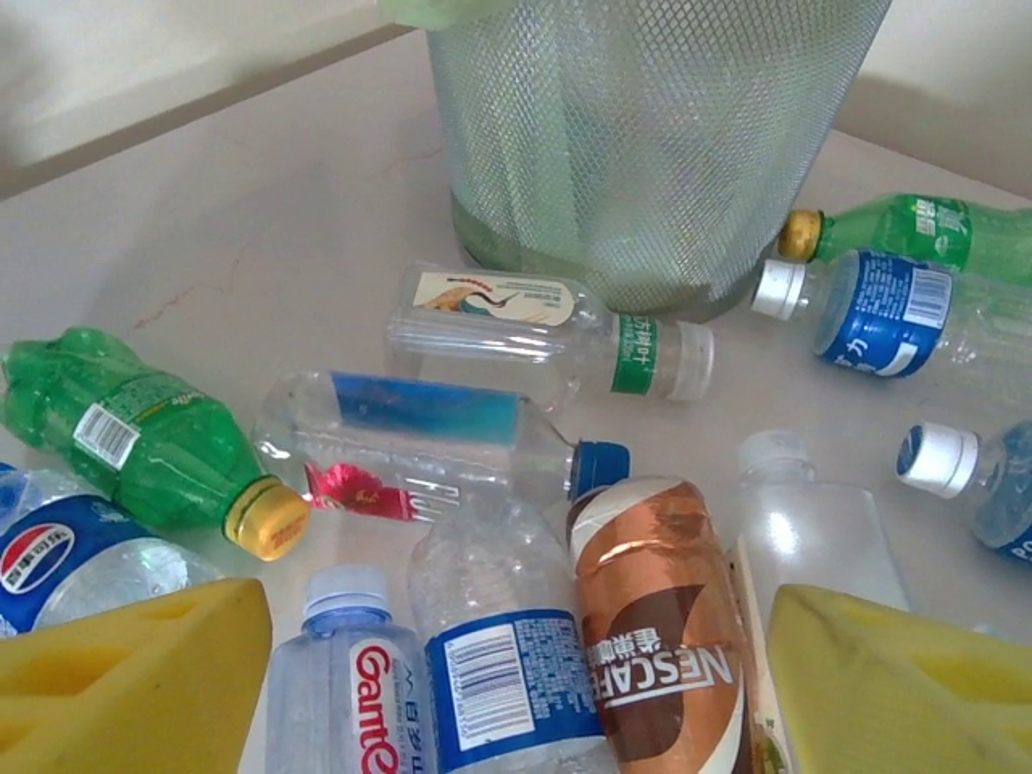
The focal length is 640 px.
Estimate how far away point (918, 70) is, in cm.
49.5
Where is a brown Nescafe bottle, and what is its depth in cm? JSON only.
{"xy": [663, 645], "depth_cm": 20.6}
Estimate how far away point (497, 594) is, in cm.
21.8
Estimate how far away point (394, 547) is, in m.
0.291
